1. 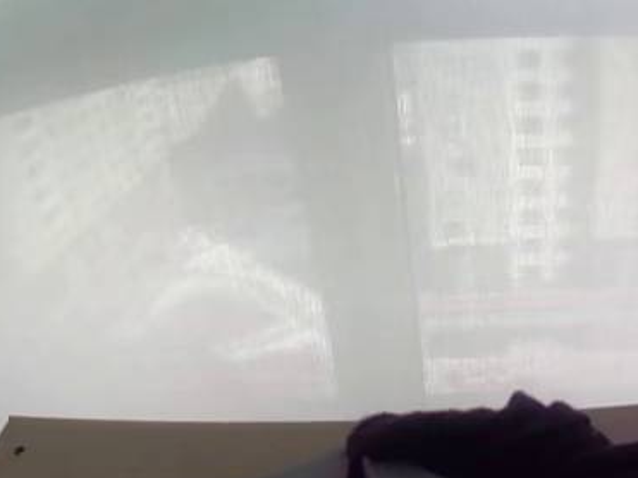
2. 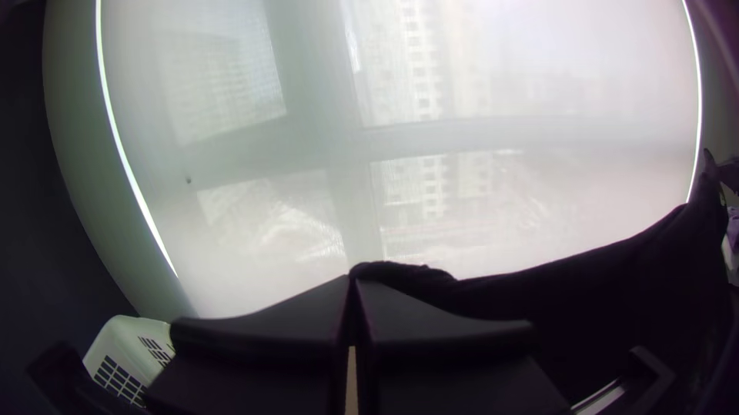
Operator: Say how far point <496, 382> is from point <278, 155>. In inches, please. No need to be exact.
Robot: Approximately 19 inches.
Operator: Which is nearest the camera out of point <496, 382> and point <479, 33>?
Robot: Point <496, 382>.
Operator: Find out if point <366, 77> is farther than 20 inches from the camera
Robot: No.
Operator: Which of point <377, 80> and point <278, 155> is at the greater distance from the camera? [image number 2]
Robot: Point <278, 155>.
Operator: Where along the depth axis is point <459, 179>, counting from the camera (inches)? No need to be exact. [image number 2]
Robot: Approximately 19 inches.
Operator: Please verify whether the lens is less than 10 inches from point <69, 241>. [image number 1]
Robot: No.
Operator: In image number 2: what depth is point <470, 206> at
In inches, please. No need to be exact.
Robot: Approximately 20 inches.
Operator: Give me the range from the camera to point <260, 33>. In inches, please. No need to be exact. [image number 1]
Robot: Approximately 16 inches.
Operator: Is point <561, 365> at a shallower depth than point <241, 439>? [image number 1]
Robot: No.
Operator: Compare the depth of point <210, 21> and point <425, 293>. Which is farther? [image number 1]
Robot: Point <425, 293>.
